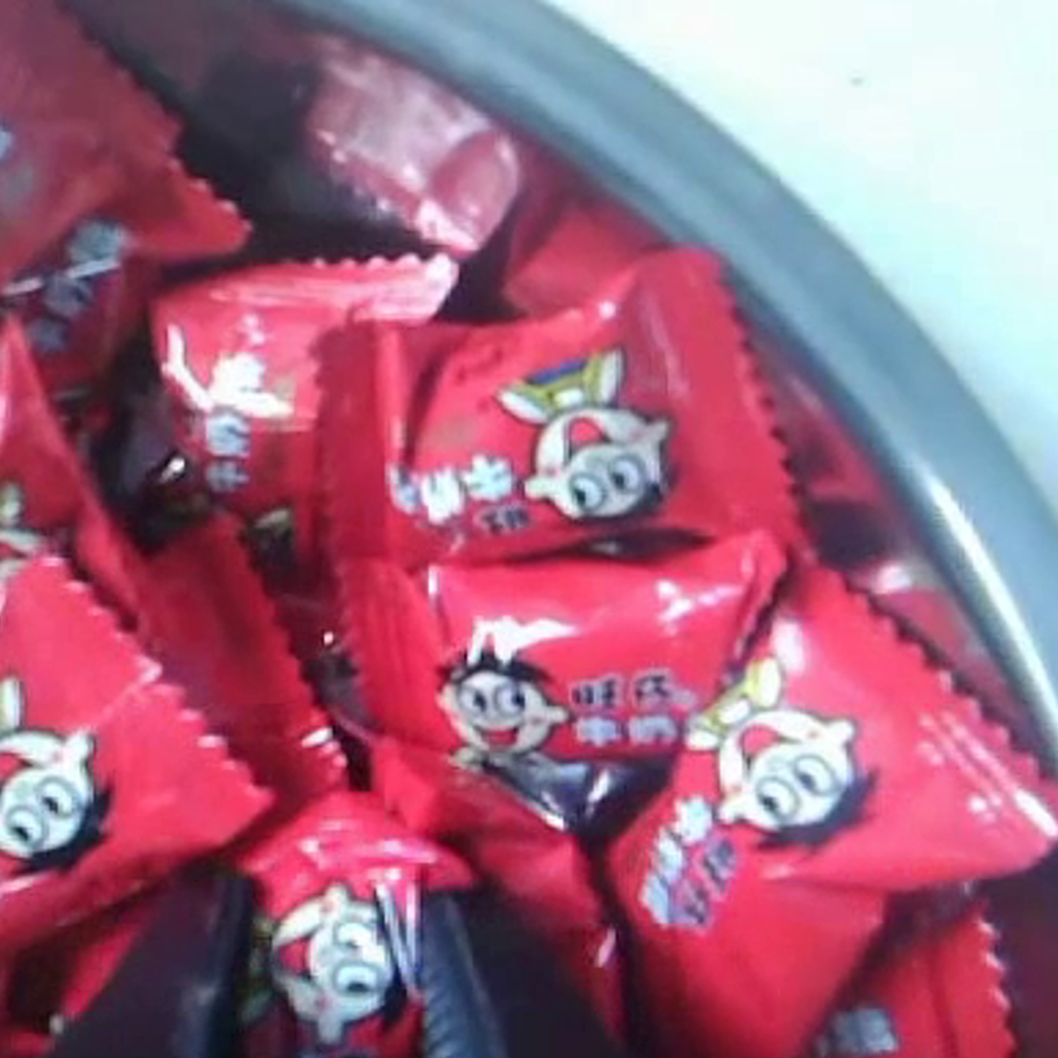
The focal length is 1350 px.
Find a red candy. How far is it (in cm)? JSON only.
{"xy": [839, 784], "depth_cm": 10.9}
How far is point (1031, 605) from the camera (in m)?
0.10
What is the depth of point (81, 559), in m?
0.12
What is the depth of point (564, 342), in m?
0.11
